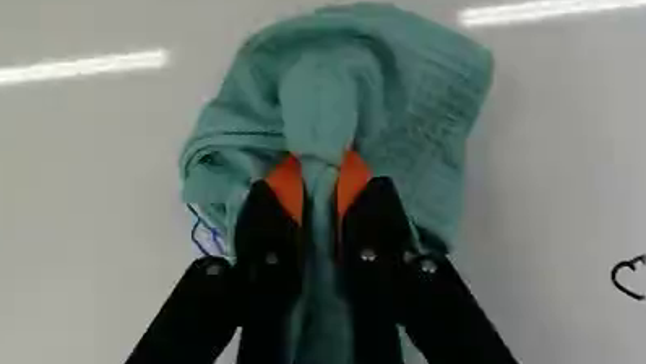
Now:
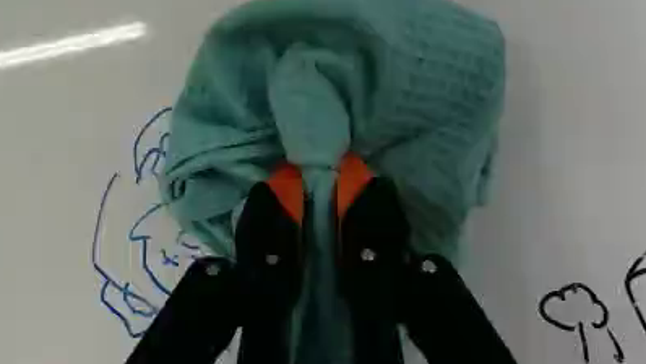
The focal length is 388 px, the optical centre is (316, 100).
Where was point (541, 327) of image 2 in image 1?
[612, 295]
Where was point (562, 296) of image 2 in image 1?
[632, 266]
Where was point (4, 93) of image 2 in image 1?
[121, 46]
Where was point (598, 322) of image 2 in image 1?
out of view
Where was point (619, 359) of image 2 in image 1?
out of view
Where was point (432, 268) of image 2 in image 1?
on the gripper
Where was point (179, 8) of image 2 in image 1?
out of view
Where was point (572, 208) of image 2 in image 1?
[640, 185]
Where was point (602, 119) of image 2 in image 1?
out of view
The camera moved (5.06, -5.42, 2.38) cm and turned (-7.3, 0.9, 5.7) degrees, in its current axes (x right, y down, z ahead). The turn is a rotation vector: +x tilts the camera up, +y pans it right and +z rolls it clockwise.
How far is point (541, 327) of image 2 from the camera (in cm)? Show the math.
Same point in image 1: (612, 295)
Lens distortion: small
With the camera's turn undone = (612, 295) rotated by (7.3, -0.9, -5.7) degrees = (603, 207)
Parallax in y = 207 - 327 = -120 px
Pixels from centre = 207 - 100 = 107 px
Depth = (focal length · move down - pixels from centre · move ahead) / parallax = (388 · (-5.42) - 107 · 2.38) / (-120) = (-2102.96 - 254.66) / (-120) = -2357.62 / (-120) = 19.6 cm
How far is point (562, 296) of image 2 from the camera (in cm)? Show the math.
Same point in image 1: (632, 266)
Lens distortion: small
With the camera's turn undone = (632, 266) rotated by (7.3, -0.9, -5.7) degrees = (622, 179)
Parallax in y = 179 - 296 = -117 px
Pixels from centre = 179 - 100 = 79 px
Depth = (focal length · move down - pixels from centre · move ahead) / parallax = (388 · (-5.42) - 79 · 2.38) / (-117) = (-2102.96 - 188.02) / (-117) = -2290.98 / (-117) = 19.6 cm
